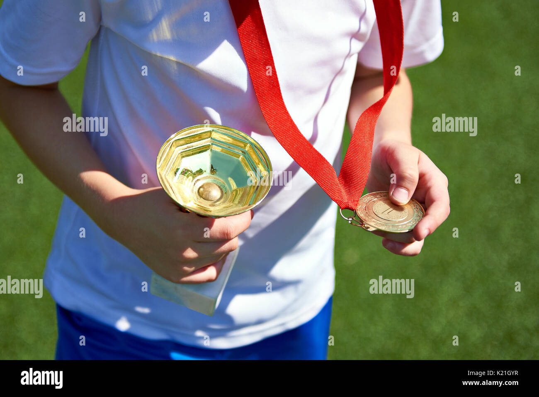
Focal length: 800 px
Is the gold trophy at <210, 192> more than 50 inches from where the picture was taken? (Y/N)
N.
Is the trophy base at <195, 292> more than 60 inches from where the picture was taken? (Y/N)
N.
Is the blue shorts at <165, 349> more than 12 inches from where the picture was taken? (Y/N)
Y.
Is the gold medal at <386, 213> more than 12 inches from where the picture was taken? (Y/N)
Y.
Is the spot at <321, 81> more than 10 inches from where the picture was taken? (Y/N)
Y.
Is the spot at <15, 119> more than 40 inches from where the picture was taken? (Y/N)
N.
